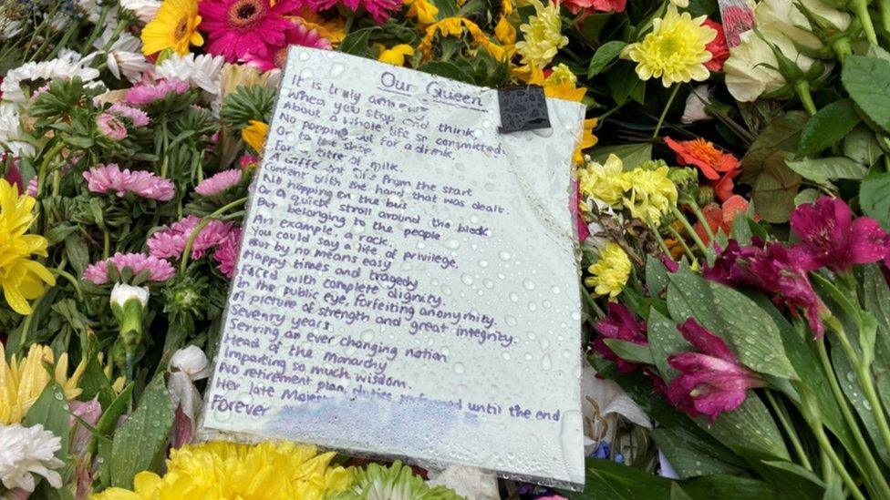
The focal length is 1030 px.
- the purple flower at 770,276 overall length: 5 centimetres
- the yellow chrysanthemum at 241,474 long side: 11 centimetres
- the handwritten note physical width: 18 centimetres
